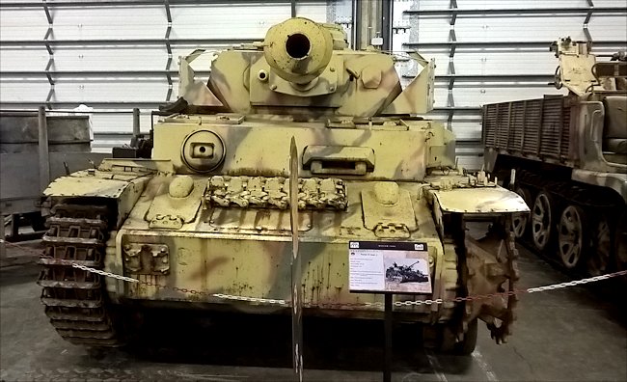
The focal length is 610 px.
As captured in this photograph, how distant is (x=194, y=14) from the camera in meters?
12.9

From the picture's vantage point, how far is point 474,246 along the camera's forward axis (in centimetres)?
423

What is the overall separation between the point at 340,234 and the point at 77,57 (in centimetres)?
1102

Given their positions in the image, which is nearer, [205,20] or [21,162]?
[21,162]

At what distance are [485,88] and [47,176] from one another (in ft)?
28.7

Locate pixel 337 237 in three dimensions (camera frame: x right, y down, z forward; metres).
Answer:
(0.16, 0.32, 4.17)

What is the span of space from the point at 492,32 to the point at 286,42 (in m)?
9.14

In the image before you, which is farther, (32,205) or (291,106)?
(32,205)

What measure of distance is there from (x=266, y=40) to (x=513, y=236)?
231cm

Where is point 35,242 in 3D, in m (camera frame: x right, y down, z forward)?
(-4.37, 0.81, 9.63)

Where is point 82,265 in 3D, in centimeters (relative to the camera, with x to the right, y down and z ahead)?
(-156, 51, 415)

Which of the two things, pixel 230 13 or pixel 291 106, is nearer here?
pixel 291 106

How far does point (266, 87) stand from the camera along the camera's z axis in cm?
557

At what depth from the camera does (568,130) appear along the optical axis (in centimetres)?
774

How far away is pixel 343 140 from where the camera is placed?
480 cm

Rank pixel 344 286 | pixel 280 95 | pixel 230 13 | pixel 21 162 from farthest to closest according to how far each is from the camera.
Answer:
1. pixel 230 13
2. pixel 21 162
3. pixel 280 95
4. pixel 344 286

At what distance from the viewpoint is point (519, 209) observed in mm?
3990

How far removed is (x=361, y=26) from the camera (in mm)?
12156

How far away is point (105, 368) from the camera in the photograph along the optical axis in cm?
488

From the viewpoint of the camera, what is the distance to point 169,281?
4.27 metres

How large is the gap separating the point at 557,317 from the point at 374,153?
323cm

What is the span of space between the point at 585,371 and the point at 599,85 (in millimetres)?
4444

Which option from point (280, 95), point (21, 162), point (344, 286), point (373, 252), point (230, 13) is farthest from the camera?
point (230, 13)
